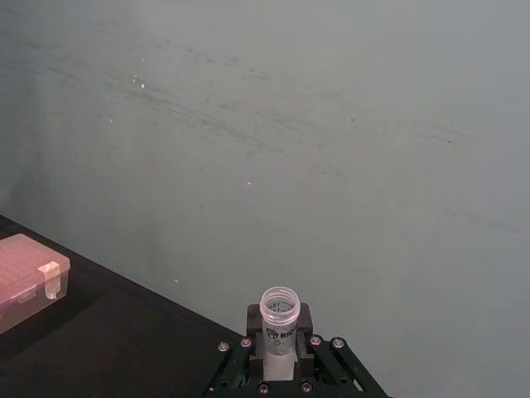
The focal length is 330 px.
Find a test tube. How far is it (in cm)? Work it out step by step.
Location: (280, 302)
Edge pixels: (280, 287), (280, 355)
Apparent span = 355 - 287 = 68 px
Physical span ~ 3.1 cm
Depth = focal length * physical span / apparent span = 330 * 3.1 / 68 = 15.0 cm
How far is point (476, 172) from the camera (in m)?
0.580
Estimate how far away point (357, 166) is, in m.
0.651
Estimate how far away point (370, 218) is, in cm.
67.7
